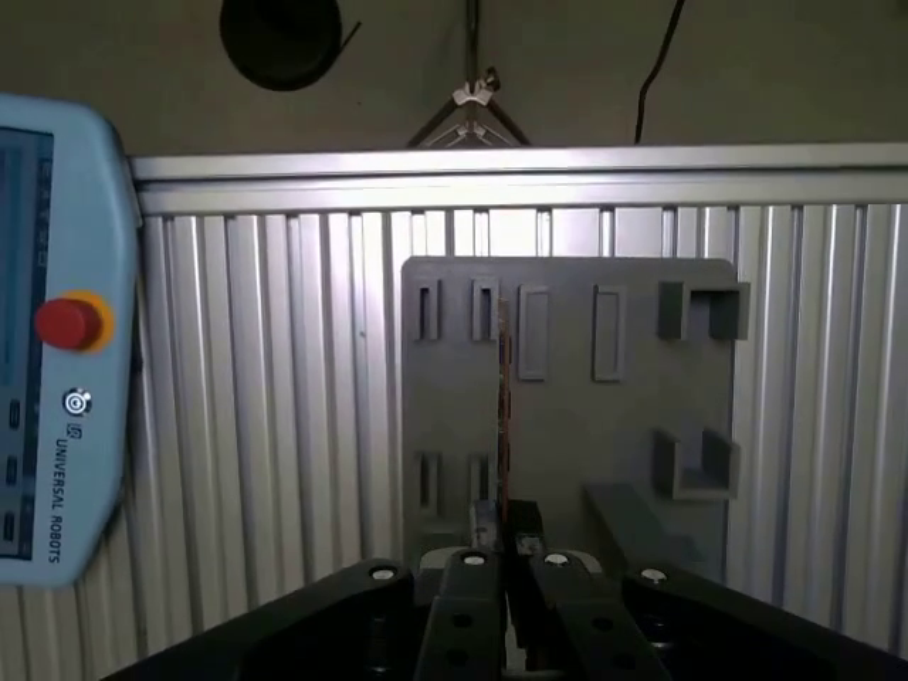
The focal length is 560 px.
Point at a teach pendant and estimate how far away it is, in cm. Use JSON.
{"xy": [56, 353], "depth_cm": 32.7}
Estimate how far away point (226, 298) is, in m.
0.36
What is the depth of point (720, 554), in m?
0.37
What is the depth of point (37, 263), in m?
0.33
